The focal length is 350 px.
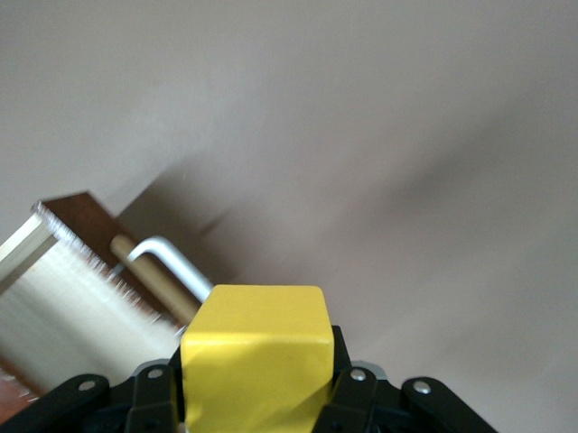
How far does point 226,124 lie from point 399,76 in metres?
0.227

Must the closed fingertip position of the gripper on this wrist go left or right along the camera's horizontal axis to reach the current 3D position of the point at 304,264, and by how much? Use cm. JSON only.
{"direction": "right", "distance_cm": 3.0}

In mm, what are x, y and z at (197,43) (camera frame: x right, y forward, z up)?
(-116, 429, 215)

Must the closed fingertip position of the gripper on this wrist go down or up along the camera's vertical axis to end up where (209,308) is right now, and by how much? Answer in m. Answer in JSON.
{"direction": "up", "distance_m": 0.024}

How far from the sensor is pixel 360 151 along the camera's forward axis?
1.497 ft

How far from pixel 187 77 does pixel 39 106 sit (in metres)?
0.199

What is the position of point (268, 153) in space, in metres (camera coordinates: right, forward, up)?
(-0.030, 0.459, 0.084)

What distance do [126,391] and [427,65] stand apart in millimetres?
460

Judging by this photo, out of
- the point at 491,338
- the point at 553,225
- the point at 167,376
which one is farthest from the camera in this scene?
the point at 491,338

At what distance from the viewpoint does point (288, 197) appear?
472 millimetres

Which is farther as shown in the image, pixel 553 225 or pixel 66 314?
pixel 553 225

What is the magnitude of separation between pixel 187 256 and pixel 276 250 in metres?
0.127

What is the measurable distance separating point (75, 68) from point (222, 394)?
0.475 metres

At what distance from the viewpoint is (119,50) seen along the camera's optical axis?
432 mm

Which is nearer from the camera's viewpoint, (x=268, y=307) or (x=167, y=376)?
(x=167, y=376)

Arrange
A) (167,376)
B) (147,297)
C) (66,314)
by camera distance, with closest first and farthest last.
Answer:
(167,376) < (147,297) < (66,314)

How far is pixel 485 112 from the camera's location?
443 millimetres

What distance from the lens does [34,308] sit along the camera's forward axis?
0.425 m

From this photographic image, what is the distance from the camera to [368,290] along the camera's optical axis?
0.502 m

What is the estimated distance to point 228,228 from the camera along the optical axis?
483 mm

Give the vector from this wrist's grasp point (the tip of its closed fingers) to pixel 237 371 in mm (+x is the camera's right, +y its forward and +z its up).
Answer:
(-8, -44, 7)

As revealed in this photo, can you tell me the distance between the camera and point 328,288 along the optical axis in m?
0.502

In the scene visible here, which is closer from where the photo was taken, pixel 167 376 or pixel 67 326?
pixel 167 376

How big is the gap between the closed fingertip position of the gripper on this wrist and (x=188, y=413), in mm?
50

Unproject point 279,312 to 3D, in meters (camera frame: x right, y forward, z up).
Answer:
(-0.005, 0.136, -0.037)

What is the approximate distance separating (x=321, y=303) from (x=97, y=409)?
0.280ft

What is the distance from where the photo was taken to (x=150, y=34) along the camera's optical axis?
42.7 centimetres
